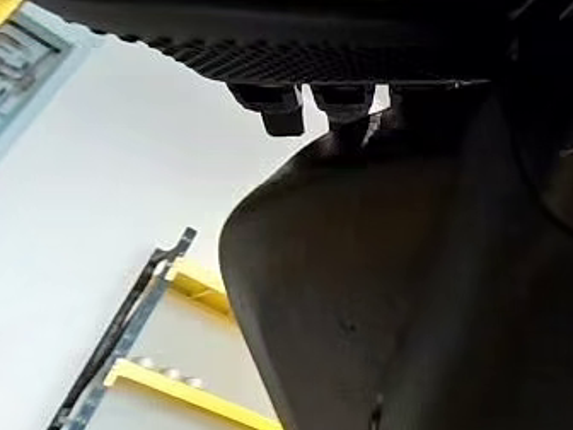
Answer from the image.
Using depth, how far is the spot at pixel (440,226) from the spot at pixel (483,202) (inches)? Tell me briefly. Roughly 0.5 inches in a straight line.
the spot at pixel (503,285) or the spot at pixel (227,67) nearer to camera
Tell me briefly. The spot at pixel (503,285) is closer.
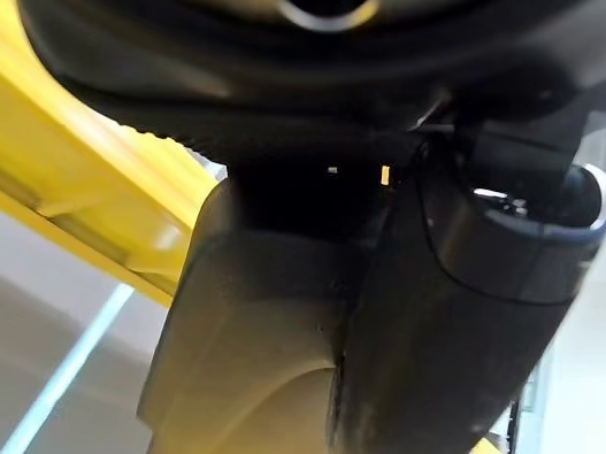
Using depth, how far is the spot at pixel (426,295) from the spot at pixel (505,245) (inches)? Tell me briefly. Roughly 0.8 inches in a straight line.
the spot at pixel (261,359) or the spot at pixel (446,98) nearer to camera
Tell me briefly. The spot at pixel (446,98) is closer.
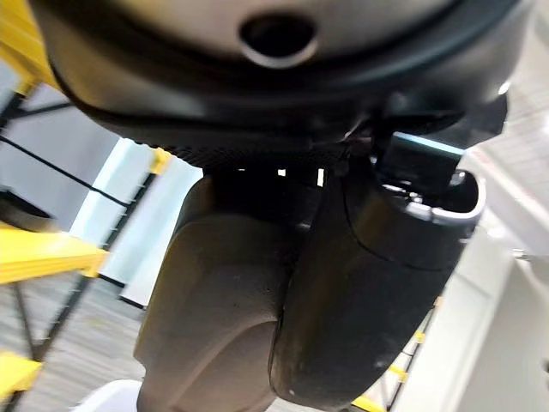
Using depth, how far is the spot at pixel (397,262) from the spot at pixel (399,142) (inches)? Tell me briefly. Roughly 1.4 inches in a straight line.
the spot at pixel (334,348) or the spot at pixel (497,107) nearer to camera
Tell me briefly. The spot at pixel (497,107) is closer.
